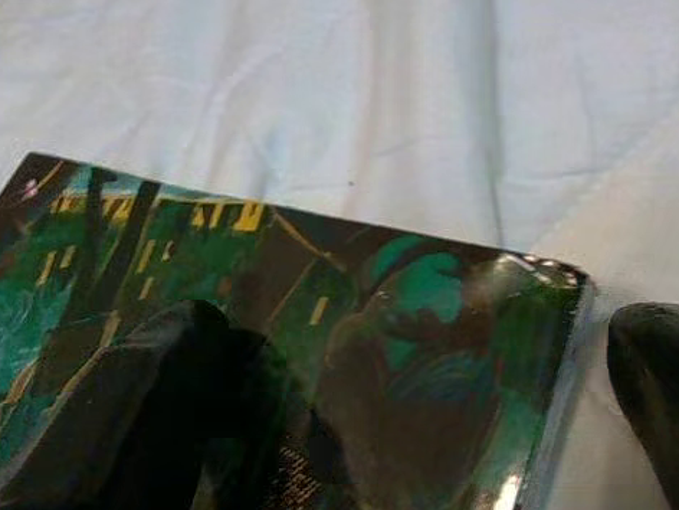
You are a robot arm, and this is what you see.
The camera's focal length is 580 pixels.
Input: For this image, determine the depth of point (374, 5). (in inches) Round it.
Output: 7 in
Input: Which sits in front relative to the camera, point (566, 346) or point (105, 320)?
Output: point (566, 346)
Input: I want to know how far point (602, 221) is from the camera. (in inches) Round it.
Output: 4 in
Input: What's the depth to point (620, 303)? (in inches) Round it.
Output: 4 in
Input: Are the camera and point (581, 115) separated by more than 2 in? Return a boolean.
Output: true
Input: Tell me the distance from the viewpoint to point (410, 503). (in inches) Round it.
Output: 3 in
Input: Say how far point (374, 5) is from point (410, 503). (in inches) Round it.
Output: 5 in
